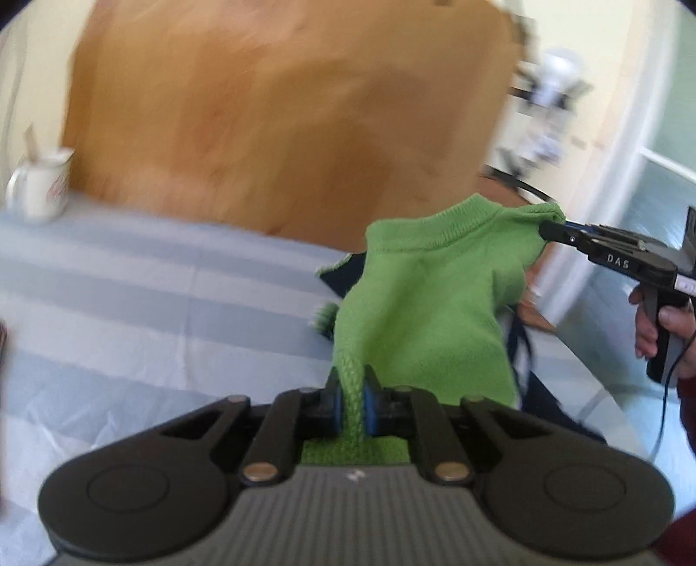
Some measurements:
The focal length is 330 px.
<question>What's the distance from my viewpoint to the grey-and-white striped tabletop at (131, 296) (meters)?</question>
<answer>Around 0.263 meters.</answer>
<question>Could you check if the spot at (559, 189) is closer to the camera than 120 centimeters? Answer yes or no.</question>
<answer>Yes.</answer>
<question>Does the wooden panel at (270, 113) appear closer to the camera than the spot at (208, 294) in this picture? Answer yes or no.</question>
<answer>No.</answer>
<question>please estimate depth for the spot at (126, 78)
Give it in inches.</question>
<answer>Around 11.7 inches.</answer>
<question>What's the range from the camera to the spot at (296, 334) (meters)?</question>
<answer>Around 0.329 meters.</answer>
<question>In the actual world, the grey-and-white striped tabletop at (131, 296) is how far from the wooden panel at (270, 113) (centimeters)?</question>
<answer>Around 32.0 centimeters.</answer>
